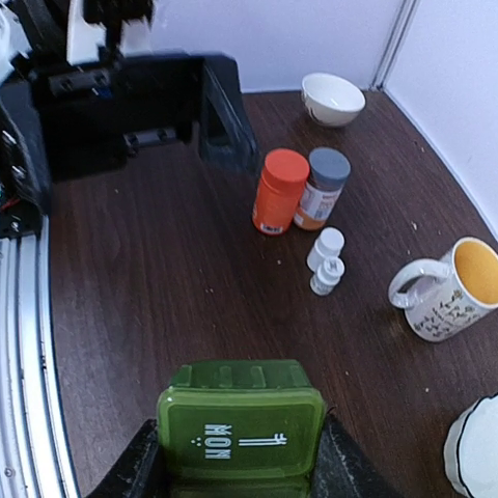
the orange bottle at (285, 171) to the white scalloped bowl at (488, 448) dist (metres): 0.43
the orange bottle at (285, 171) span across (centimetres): 5
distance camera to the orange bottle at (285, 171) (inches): 15
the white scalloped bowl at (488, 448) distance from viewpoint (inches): 12
